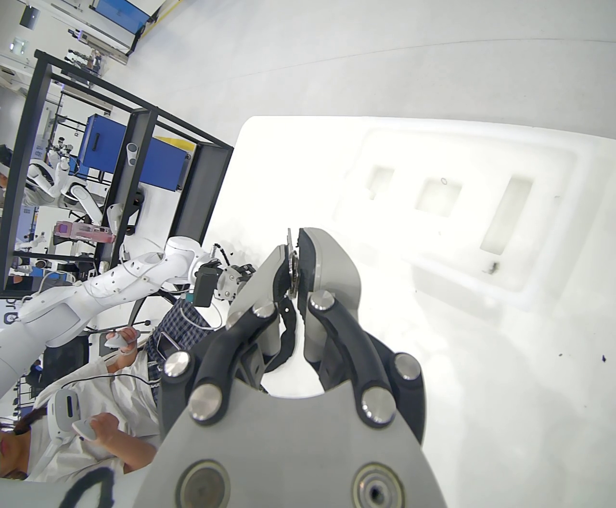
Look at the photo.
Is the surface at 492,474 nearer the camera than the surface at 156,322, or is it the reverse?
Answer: surface at 492,474
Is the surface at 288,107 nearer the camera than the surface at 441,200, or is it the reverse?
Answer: surface at 441,200
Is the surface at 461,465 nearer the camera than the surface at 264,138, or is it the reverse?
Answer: surface at 461,465
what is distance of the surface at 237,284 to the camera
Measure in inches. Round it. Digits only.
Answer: 19
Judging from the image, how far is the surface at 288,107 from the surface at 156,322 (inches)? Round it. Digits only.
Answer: 86
